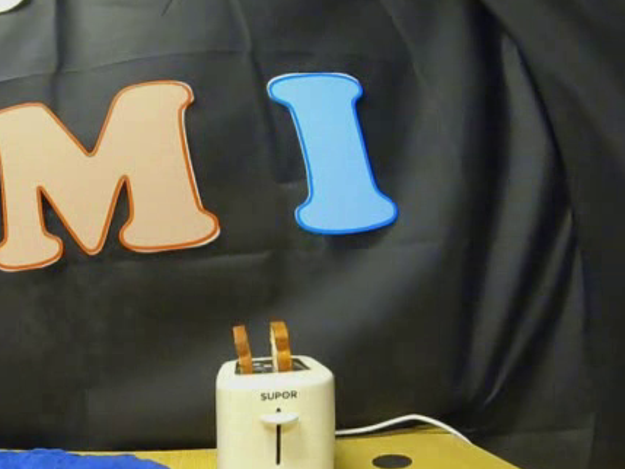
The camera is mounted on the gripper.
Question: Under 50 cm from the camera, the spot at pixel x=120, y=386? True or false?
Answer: false

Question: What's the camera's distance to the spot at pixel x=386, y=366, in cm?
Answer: 72.4

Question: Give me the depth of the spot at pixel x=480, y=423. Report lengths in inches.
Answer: 28.9

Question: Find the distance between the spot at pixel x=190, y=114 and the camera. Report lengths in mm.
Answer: 757

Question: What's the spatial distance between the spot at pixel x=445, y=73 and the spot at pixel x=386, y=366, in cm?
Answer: 61.9

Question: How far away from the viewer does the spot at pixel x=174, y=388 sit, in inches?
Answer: 26.4

